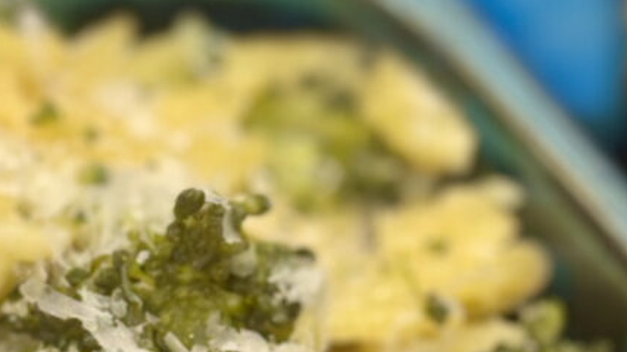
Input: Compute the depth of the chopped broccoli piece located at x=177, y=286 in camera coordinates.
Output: Looks like 7.3in.
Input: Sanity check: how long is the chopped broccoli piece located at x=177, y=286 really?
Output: I'd guess 0.9in.
